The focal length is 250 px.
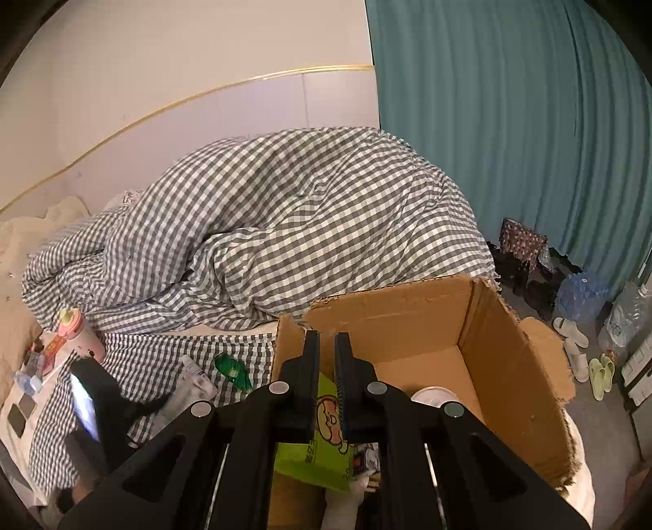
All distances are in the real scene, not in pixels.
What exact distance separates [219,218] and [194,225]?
0.139ft

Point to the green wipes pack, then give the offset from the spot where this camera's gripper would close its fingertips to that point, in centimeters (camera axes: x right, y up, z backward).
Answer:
(322, 457), offset (-0.4, -12.2, -4.6)

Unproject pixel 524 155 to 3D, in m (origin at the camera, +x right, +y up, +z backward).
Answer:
(1.266, 0.752, -1.096)

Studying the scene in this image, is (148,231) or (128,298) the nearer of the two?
(148,231)

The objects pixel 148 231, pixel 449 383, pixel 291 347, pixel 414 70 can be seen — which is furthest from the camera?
pixel 414 70

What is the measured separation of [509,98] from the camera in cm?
89.1

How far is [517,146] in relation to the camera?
1.070m

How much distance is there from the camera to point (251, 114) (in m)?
0.971

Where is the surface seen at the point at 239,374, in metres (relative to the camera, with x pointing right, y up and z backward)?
(-0.139, -0.164, -0.368)

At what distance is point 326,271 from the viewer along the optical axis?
375 mm

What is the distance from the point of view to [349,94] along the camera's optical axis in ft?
3.058

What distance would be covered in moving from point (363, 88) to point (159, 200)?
101.8cm

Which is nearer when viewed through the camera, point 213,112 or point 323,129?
point 323,129

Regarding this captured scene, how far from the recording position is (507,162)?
1.147 m

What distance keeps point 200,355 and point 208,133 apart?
42.40 inches

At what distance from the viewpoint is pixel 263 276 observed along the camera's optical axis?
0.370m

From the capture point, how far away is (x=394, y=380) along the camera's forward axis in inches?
13.45

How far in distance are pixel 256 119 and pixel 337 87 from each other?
0.399 meters
